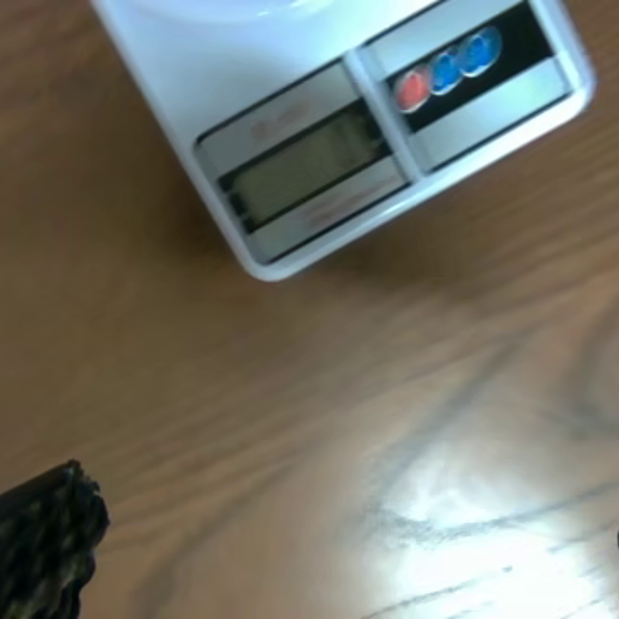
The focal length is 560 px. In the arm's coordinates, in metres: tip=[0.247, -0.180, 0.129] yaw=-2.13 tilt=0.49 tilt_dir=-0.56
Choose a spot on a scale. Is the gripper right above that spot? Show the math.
Scale: pixel (339, 109)
Spot straight below the gripper: (363, 402)
Gap right in the image: about -0.010 m
Gap up in the image: about 0.114 m
Image right, in the arm's axes = (cos(yaw), sin(yaw)) = (cos(-2.13), sin(-2.13)) = (-0.531, -0.848)
Image up, in the arm's axes = (-sin(yaw), cos(yaw)) = (0.848, -0.531)
Move = gap right * image right + gap up * image up = -0.010 * (-0.531, -0.848) + 0.114 * (0.848, -0.531) = (0.102, -0.052) m
Goal = tip + move = (0.247, -0.180) + (0.102, -0.052) = (0.349, -0.232) m
Length of the move = sqrt(0.102^2 + (-0.052)^2) = 0.114 m
Lined up (within 0.02 m)? 0.114 >= 0.02, so no
